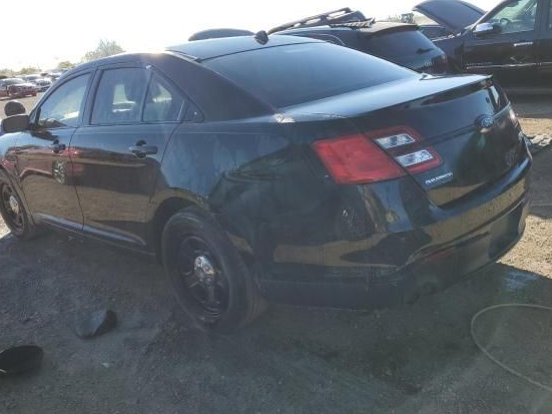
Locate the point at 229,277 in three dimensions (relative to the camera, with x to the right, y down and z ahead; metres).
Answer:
(-0.25, 0.37, 2.83)

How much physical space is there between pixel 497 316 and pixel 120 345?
2214mm

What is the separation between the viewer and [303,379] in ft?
8.88

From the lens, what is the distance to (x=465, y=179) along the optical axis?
253 cm

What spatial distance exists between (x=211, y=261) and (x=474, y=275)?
4.57 feet

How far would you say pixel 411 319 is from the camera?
3.10 m

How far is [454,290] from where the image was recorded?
334cm

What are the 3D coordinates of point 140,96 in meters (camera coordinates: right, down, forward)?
(-0.87, -0.71, 3.37)

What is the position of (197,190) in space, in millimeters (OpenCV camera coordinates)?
(-415, -85, 2804)

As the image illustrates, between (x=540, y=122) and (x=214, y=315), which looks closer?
(x=214, y=315)

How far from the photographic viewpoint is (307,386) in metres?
2.65

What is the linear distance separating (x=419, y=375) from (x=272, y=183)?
1178 millimetres

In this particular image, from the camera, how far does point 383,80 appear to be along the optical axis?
3244 millimetres

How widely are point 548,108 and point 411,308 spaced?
20.4 feet

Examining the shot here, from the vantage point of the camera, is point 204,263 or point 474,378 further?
point 204,263

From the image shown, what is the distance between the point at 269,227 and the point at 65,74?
2.64 metres

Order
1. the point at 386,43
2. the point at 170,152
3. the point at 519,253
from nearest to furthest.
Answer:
the point at 170,152, the point at 519,253, the point at 386,43

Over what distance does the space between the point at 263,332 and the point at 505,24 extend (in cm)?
722

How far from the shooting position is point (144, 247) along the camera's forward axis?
3404mm

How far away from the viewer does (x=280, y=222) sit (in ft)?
8.19

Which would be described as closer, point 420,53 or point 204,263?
point 204,263

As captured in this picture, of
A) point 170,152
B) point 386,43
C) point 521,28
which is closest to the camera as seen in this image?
point 170,152

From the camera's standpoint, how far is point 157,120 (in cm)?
318
